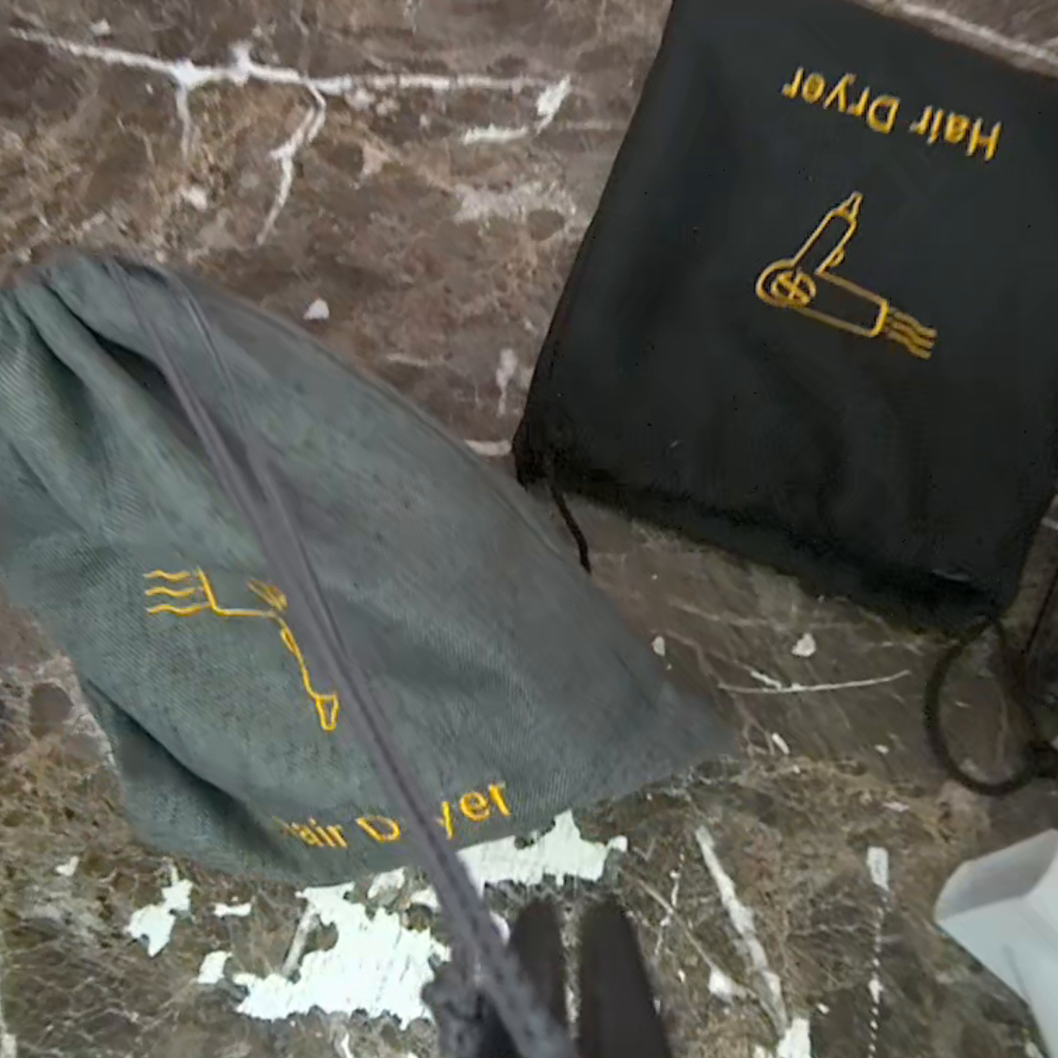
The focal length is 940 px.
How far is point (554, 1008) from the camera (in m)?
0.08
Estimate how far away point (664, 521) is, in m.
0.35
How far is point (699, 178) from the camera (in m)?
0.40
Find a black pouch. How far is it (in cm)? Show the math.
Pixel: (809, 362)
Endpoints: (748, 555), (935, 36)
Span in pixels = √((935 - 748)² + (555 - 36)²) = 552 px
Real span ≈ 23.1 cm
Depth = focal length × real span / span in pixels = 940 × 23.1 / 552 = 39.3 cm
